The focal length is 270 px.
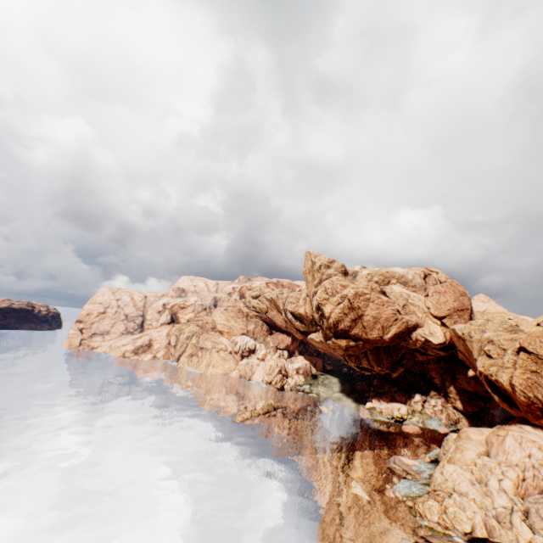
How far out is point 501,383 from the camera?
43.3 metres

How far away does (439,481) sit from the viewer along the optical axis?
37625 millimetres

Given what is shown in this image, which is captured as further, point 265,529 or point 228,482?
point 228,482

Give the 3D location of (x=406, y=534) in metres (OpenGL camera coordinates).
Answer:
(15.98, -31.11, -32.06)

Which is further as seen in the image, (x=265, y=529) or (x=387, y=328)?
(x=387, y=328)

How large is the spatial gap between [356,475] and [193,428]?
100 ft

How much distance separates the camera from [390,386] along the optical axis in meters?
79.0

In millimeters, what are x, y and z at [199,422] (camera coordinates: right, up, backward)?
(-14746, -31150, -55844)

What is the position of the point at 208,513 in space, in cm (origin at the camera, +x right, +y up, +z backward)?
(-740, -2835, -3178)

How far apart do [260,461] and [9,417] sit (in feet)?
151

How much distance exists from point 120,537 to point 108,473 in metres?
12.0

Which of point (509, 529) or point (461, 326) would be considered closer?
point (509, 529)

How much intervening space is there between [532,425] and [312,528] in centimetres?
3803

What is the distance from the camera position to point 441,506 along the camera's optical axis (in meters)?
34.7

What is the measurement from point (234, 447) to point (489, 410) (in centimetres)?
7725

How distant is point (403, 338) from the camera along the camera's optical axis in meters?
68.6

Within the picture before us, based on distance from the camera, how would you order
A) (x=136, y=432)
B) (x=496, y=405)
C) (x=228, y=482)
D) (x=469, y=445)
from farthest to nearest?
(x=496, y=405)
(x=136, y=432)
(x=469, y=445)
(x=228, y=482)

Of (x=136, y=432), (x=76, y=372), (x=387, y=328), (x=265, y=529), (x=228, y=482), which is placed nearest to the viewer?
(x=265, y=529)

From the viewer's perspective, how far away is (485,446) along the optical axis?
41031 millimetres

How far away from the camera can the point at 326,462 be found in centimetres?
4619

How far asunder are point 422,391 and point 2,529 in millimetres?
86987

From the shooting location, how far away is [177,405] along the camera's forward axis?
6366cm

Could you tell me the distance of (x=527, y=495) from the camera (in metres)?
36.4
